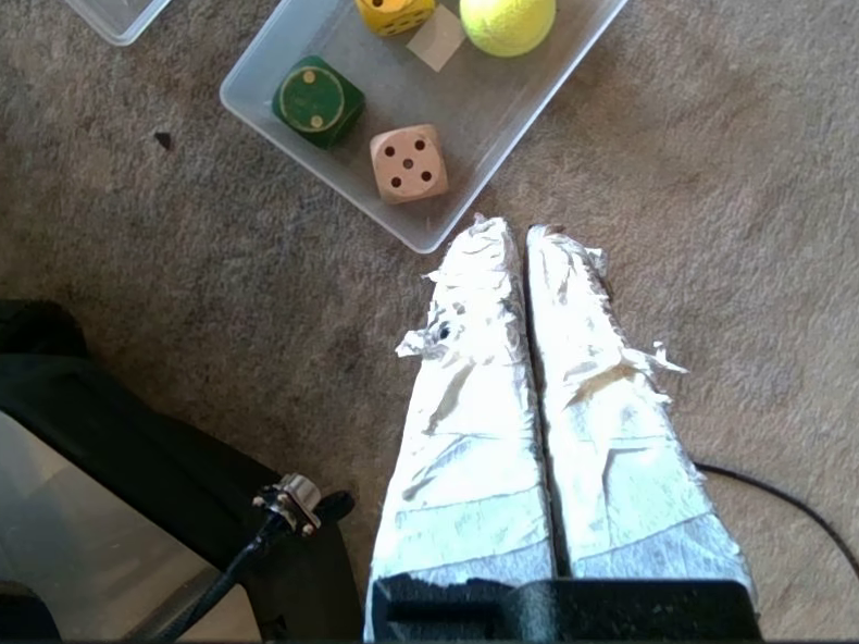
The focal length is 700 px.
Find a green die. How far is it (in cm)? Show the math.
Pixel: (318, 101)
Edge pixels: (286, 77), (350, 129)
Apparent size = √((350 - 286)² + (129 - 77)²) = 82 px
Real size ≈ 5.6 cm
Depth = focal length × real size / apparent size = 700 × 5.6 / 82 = 47.8 cm
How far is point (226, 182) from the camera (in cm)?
55.5
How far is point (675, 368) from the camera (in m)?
0.579
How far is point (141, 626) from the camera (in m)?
0.344
